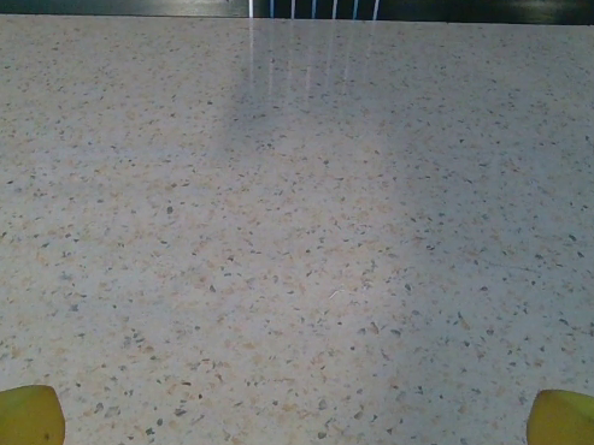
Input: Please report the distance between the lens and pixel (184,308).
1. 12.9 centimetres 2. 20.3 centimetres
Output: 2
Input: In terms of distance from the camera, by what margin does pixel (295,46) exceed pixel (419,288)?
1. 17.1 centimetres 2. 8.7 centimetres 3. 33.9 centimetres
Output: 1
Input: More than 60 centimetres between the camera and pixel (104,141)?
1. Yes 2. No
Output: 2
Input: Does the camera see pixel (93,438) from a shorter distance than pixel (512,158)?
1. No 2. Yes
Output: 2
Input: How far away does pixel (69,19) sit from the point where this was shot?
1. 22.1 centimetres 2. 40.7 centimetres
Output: 2
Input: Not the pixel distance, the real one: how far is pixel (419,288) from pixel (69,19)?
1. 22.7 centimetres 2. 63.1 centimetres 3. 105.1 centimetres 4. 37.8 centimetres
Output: 4
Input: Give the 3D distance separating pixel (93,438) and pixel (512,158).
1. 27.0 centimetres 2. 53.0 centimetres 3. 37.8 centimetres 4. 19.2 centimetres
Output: 1
